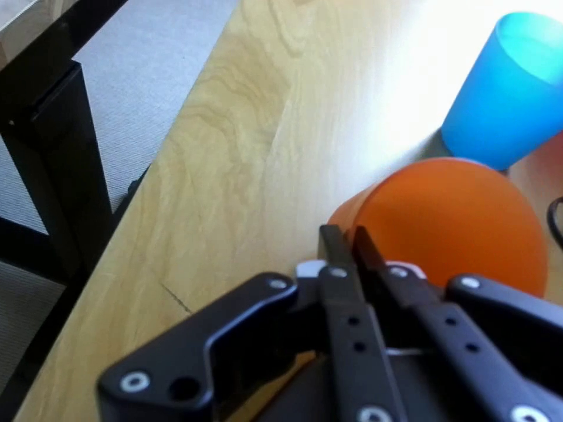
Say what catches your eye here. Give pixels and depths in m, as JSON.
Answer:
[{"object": "wooden table", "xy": [229, 187], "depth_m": 0.258}, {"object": "orange cup", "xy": [461, 225], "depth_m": 0.190}, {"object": "blue cup", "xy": [523, 100], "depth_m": 0.250}]

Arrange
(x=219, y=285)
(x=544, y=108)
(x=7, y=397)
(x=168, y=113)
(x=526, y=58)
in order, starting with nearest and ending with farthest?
(x=219, y=285) < (x=544, y=108) < (x=526, y=58) < (x=7, y=397) < (x=168, y=113)

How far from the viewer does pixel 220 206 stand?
249 mm

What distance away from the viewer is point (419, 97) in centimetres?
34.2

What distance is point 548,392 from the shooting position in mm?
78

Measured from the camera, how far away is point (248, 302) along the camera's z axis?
111mm

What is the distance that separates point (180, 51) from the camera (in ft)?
4.636

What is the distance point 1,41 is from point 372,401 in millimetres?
392

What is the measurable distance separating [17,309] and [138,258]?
85.7 centimetres

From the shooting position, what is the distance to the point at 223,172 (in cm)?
26.3

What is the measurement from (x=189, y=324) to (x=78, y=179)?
1.793 ft

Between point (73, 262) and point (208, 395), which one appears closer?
point (208, 395)

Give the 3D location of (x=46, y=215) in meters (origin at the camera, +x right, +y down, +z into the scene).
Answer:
(-0.338, 0.006, 0.603)

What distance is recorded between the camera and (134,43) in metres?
1.393

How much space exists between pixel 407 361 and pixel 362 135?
23.0 centimetres

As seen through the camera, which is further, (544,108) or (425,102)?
(425,102)

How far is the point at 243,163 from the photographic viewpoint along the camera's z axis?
0.885ft

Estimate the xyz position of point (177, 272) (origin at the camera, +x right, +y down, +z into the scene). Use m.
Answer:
(-0.054, 0.032, 0.222)
